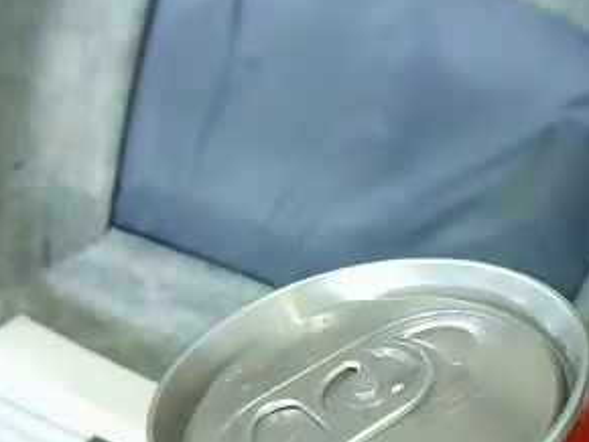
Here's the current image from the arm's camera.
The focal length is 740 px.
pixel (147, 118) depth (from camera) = 12.6 in
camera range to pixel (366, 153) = 11.1 in
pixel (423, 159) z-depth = 10.8 in
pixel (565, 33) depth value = 9.2 in
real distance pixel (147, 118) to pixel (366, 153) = 4.0 in
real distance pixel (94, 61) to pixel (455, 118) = 6.0 in
